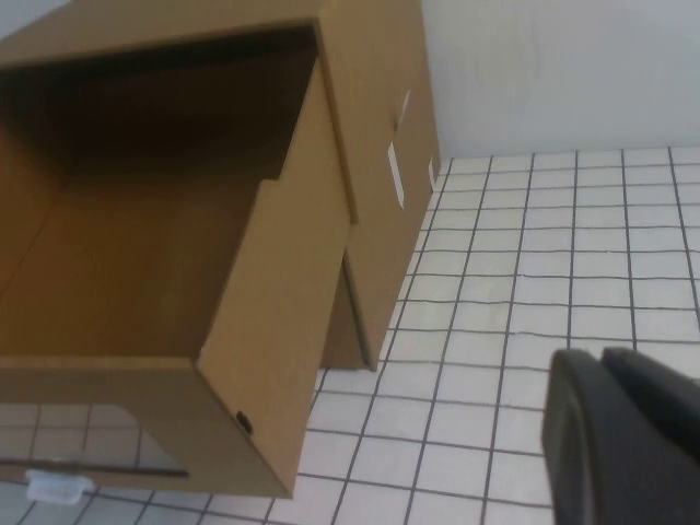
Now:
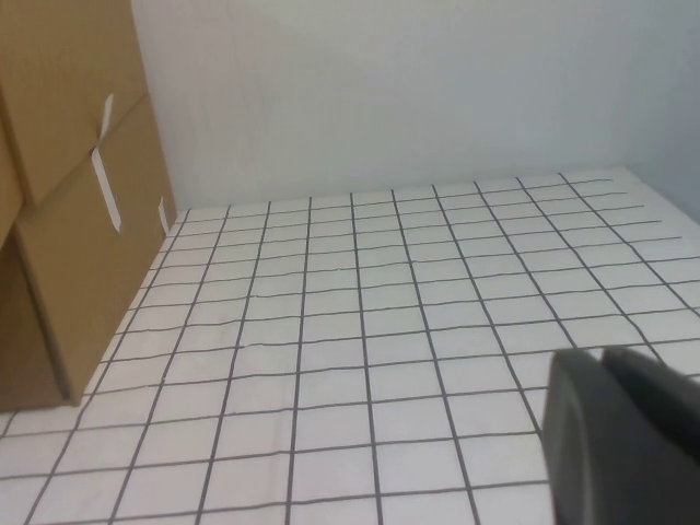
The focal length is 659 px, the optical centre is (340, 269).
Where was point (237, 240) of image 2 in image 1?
[501, 202]
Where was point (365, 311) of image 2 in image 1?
[637, 308]
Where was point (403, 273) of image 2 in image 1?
[678, 265]
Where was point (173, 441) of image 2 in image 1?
[456, 423]
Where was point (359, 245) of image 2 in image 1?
[630, 222]
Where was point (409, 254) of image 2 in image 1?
[687, 240]
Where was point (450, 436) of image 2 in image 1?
out of view
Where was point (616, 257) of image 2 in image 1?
out of view
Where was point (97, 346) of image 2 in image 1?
[386, 316]
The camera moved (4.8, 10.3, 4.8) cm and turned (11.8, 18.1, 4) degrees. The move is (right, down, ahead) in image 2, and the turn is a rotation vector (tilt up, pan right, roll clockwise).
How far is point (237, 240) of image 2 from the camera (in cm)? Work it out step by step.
In image 1: (501, 202)
Lens distortion: small
With the camera's turn undone = (501, 202) rotated by (-11.8, -18.1, -4) degrees = (289, 336)
Parallax in y = 336 - 240 = 96 px
Pixels from centre = 336 - 269 = 67 px
Depth = (focal length * move down - pixels from centre * move ahead) / parallax = (659 * 10.3 - 67 * 4.8) / 96 = (6787.7 - 321.6) / 96 = 6466.1 / 96 = 67.4 cm
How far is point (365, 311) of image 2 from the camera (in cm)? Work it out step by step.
In image 1: (637, 308)
Lens distortion: small
With the camera's turn undone = (637, 308) rotated by (-11.8, -18.1, -4) degrees = (422, 426)
Parallax in y = 426 - 311 = 115 px
Pixels from centre = 426 - 269 = 157 px
Depth = (focal length * move down - pixels from centre * move ahead) / parallax = (659 * 10.3 - 157 * 4.8) / 115 = (6787.7 - 753.6) / 115 = 6034.1 / 115 = 52.5 cm
